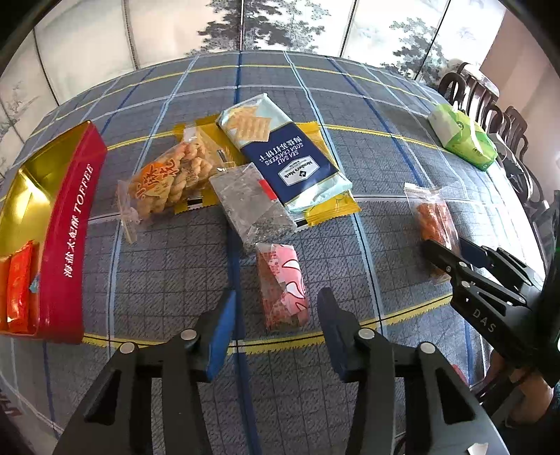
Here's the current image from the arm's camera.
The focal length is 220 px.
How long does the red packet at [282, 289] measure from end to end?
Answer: The object referred to as the red packet at [282, 289] is roughly 4.8 cm long.
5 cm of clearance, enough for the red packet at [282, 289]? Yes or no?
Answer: Yes.
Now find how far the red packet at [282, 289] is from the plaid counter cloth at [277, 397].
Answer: The vector from the plaid counter cloth at [277, 397] to the red packet at [282, 289] has a length of 7.4 cm.
